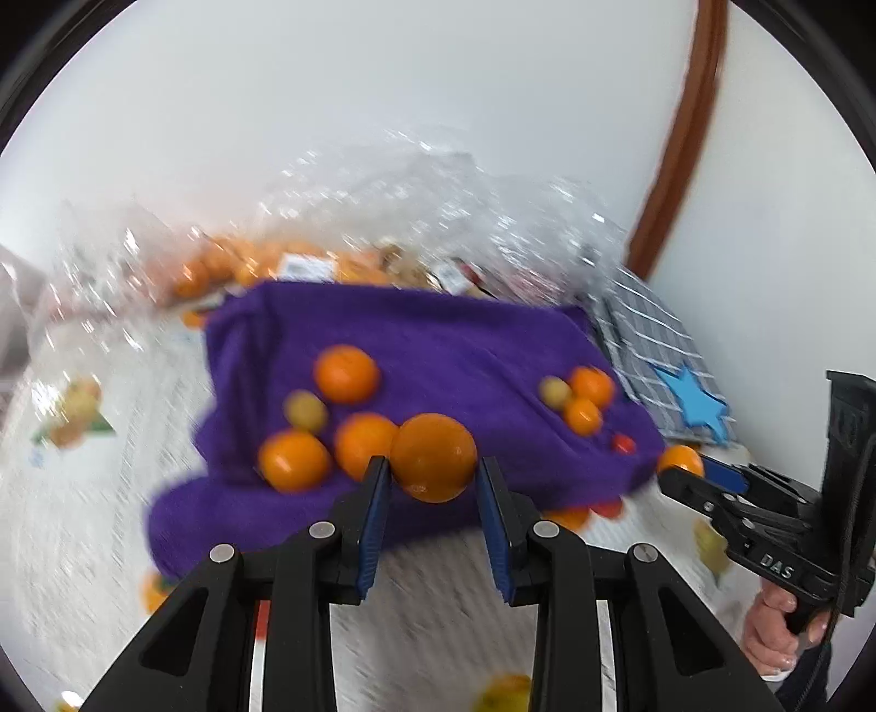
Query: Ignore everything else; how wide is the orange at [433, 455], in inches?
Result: Around 1.2 inches, I'd say.
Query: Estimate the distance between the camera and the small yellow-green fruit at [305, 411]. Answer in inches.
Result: Somewhere near 7.5 inches.
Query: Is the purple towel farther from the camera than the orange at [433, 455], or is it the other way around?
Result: The purple towel sits farther back.
